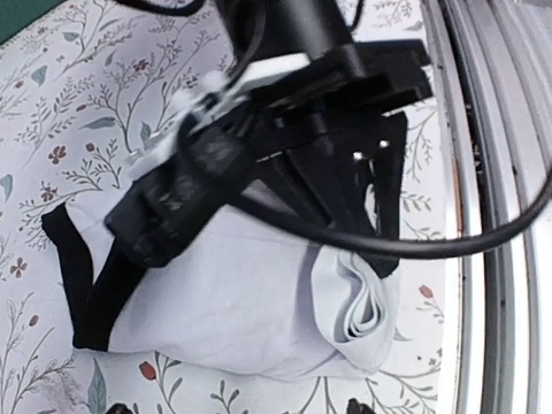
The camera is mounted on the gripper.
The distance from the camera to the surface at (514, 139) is 249mm.
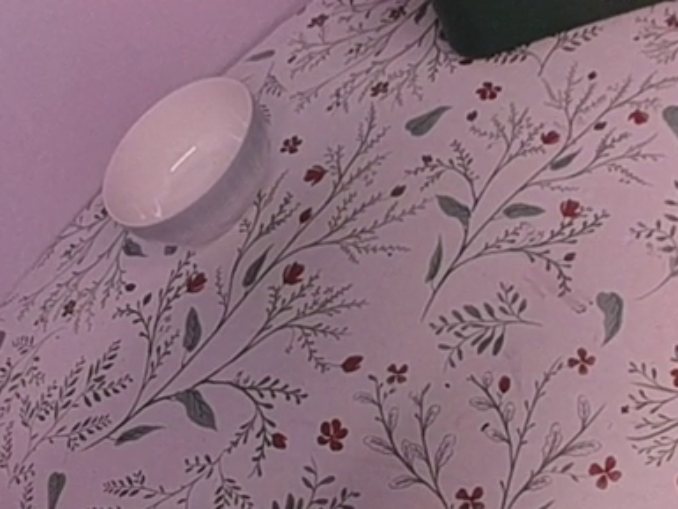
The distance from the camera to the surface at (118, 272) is 433mm.
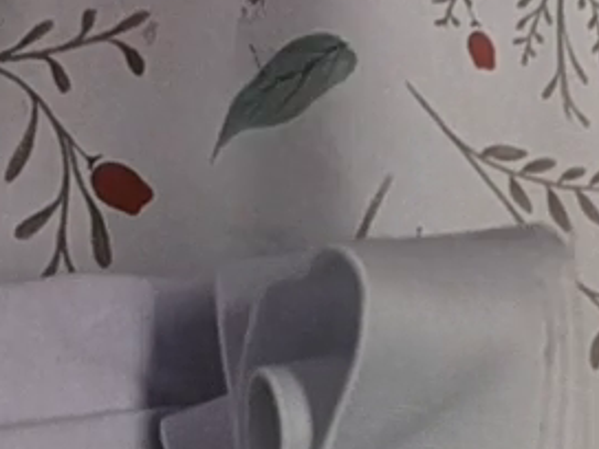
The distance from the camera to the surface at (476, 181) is 128mm.
